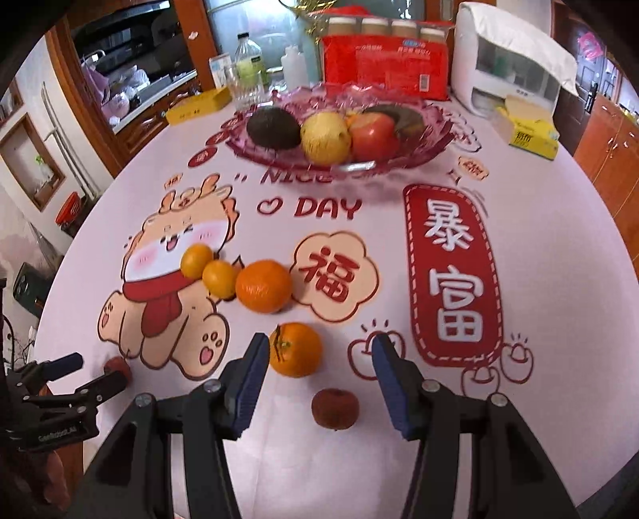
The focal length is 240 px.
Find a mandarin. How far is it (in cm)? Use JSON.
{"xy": [296, 349], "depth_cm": 15.1}
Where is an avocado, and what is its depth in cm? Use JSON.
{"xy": [273, 128], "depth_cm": 24.0}
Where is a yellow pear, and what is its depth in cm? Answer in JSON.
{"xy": [326, 138], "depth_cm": 23.4}
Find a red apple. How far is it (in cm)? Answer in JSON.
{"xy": [374, 136], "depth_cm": 23.7}
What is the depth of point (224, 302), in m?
0.210
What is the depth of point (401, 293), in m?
0.198
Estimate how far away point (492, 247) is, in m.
0.210
